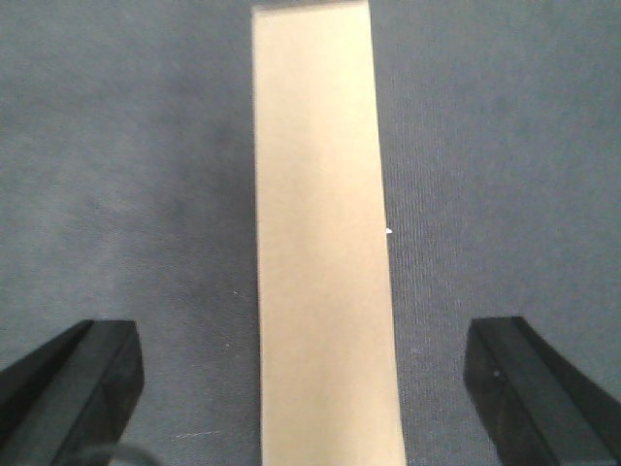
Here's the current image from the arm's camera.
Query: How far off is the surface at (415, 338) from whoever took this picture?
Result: 336mm
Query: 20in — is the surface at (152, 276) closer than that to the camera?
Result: yes
